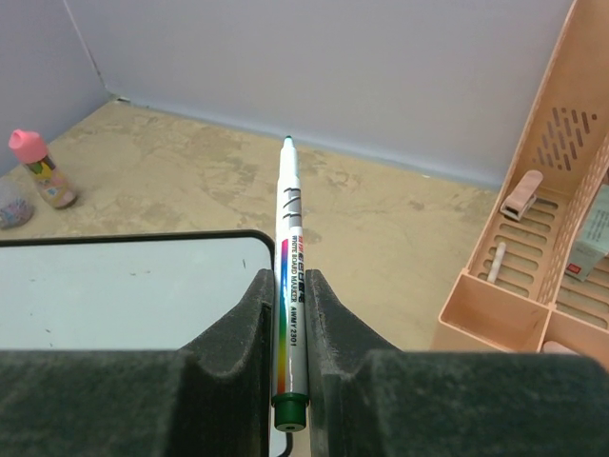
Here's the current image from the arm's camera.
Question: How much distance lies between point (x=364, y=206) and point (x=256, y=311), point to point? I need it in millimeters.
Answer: 517 millimetres.

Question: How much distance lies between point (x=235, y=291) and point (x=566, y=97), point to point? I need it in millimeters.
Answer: 444 millimetres.

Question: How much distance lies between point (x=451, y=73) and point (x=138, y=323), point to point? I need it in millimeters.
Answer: 482 millimetres.

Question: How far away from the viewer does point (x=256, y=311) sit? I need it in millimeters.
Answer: 100 millimetres.

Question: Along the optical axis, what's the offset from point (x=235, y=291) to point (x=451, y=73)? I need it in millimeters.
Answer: 223 millimetres.

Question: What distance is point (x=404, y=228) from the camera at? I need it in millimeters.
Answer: 571 millimetres.

